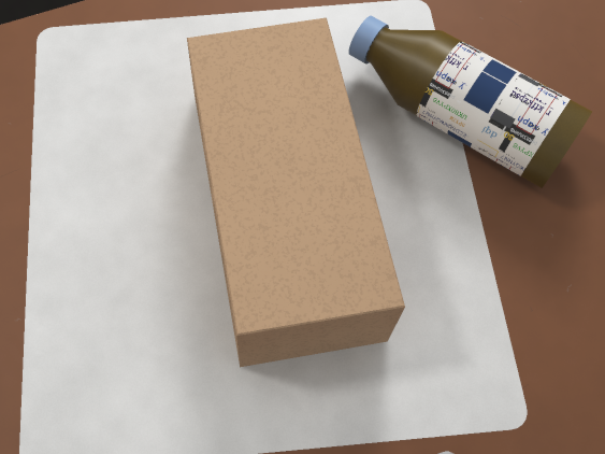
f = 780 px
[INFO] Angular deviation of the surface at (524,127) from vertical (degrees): 53
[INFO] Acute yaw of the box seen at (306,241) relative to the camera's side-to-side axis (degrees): 79
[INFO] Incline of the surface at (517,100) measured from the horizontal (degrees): 11
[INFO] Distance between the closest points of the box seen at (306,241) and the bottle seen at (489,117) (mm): 18
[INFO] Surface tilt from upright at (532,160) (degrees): 20
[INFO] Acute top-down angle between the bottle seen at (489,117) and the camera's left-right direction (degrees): 35
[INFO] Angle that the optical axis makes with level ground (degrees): 66
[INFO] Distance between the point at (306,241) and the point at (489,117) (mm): 149
